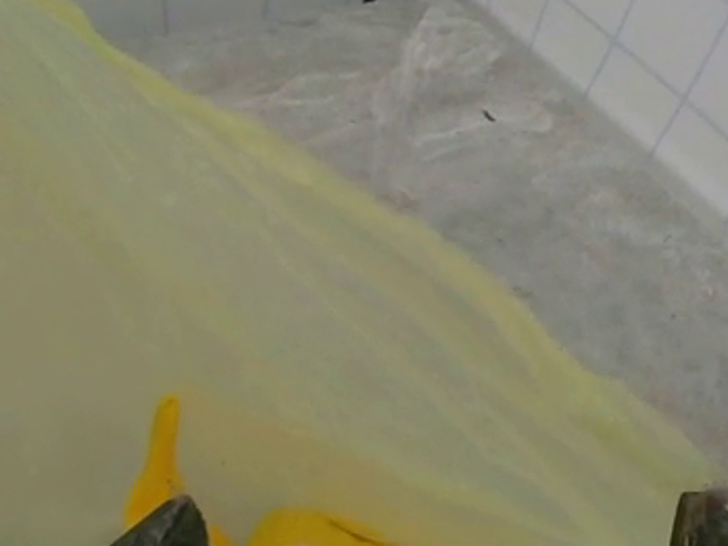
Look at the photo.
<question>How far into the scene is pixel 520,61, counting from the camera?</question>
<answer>23.9 inches</answer>
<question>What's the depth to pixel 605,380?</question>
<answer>16.1 inches</answer>
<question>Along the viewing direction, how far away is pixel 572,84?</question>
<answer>24.4 inches</answer>
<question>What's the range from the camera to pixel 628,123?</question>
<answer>23.1 inches</answer>
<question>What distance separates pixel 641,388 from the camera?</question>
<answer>16.1 inches</answer>
